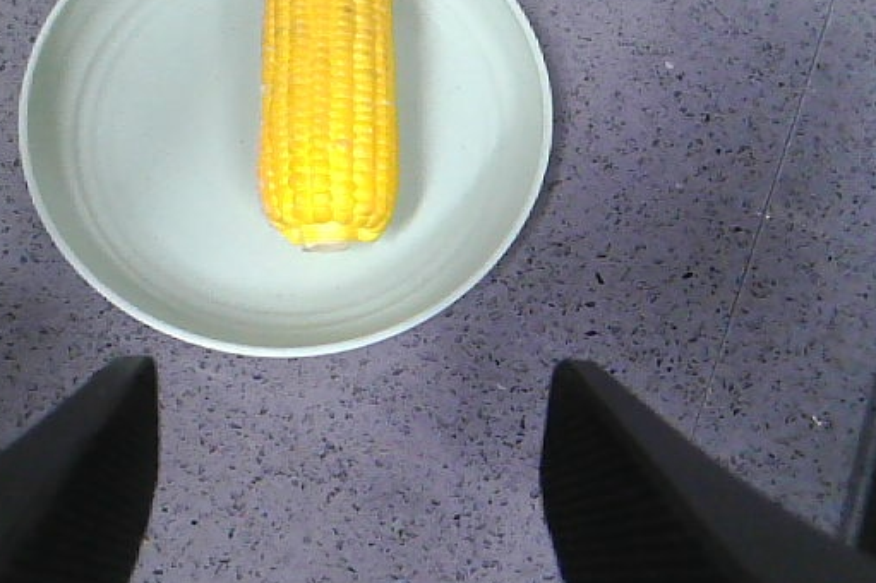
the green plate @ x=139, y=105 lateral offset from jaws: Left by 8.2 centimetres.
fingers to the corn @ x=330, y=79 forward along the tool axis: 17.4 centimetres.
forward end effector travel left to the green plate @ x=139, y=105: 21.8 centimetres.
